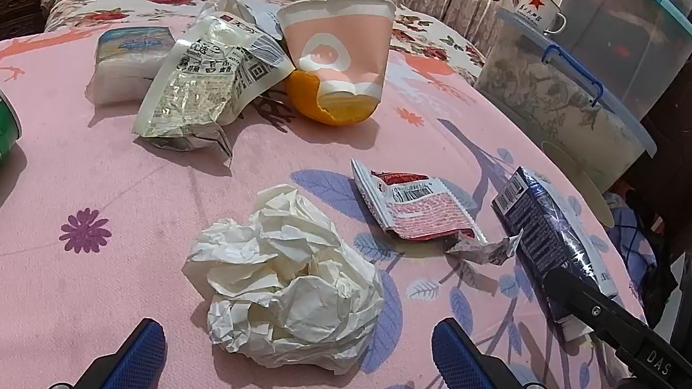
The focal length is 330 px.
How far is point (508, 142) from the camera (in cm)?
38.3
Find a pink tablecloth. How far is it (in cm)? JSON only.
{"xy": [40, 304], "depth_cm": 10.3}
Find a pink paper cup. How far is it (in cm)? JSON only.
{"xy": [338, 45], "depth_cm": 21.1}
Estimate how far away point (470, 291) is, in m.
0.180
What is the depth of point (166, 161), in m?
0.172
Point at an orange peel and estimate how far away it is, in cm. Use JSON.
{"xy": [327, 109], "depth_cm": 21.7}
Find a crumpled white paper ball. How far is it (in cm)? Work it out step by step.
Position in the image: (289, 282)
Edges: (225, 350), (341, 238)
Size in pixels = √((341 − 225)² + (350 − 238)²) = 161 px
True size ≈ 5.1 cm
Distance = focal length × true size / size in pixels = 330 × 5.1 / 161 = 10.5 cm
